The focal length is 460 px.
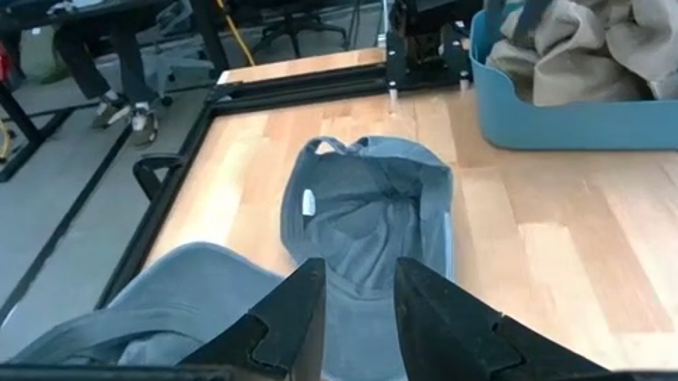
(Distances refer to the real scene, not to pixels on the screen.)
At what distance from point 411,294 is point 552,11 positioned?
0.493m

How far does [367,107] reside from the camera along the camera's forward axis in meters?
0.724

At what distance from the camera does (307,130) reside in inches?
27.70

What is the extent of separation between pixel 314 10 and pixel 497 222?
3.108 meters

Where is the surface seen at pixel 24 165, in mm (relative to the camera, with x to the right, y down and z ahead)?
(-1982, -155, 2755)

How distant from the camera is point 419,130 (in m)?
0.646

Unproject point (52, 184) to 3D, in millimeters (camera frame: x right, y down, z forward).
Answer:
(-1649, -37, 2525)

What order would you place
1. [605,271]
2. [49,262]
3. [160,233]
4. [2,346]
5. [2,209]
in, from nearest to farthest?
[605,271]
[160,233]
[2,346]
[49,262]
[2,209]

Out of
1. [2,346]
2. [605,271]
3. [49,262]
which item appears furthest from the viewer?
[49,262]

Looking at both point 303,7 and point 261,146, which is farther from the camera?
point 303,7

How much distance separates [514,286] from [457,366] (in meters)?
0.393

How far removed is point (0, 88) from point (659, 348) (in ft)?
11.496

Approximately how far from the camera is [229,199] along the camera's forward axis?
61.0 cm

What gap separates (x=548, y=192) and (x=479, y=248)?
113 millimetres

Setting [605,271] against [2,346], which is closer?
[605,271]

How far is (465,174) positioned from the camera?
22.03 inches

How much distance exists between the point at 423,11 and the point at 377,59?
0.662 ft

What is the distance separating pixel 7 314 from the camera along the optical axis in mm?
1795

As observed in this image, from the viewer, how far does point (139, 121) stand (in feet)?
8.760

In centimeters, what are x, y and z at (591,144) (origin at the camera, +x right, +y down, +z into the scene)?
(29.0, -5.2, 53.1)

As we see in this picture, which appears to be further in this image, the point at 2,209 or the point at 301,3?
the point at 301,3

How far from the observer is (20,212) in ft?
7.745

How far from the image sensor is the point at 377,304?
0.434 m
